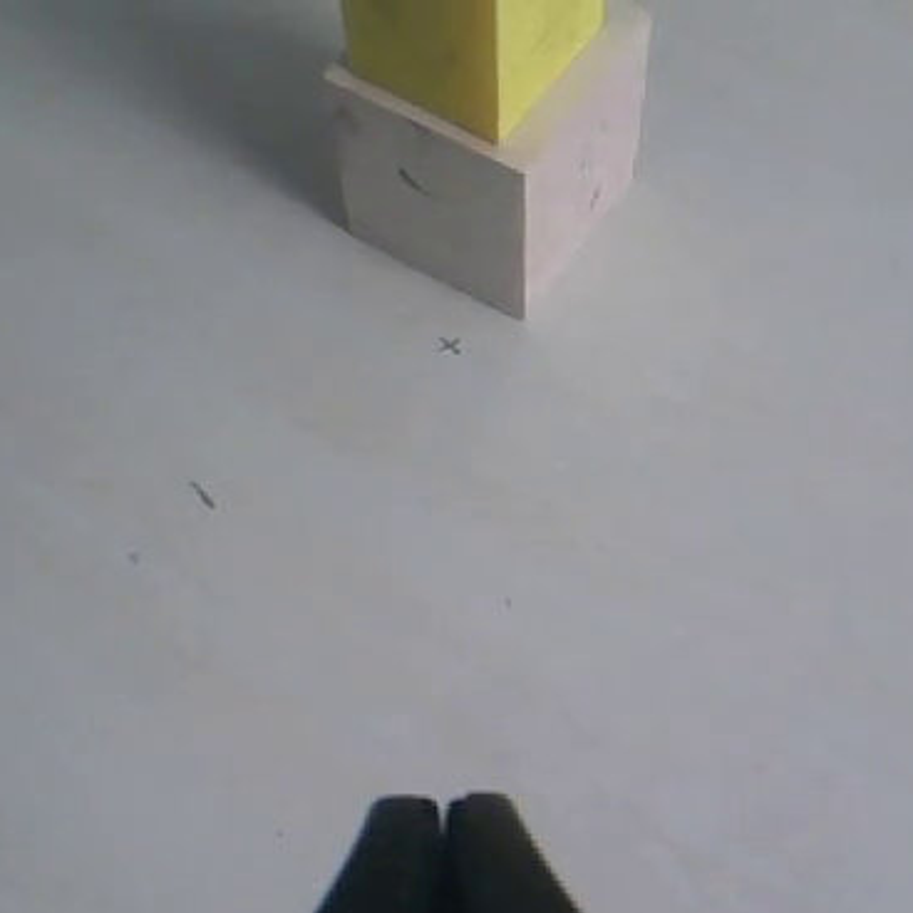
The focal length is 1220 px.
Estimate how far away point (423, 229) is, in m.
0.447
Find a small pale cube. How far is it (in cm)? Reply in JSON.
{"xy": [485, 217], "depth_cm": 41.8}
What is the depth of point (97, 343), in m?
0.469
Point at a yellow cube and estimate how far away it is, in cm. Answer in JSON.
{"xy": [472, 63], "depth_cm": 36.6}
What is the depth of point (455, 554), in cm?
41.8
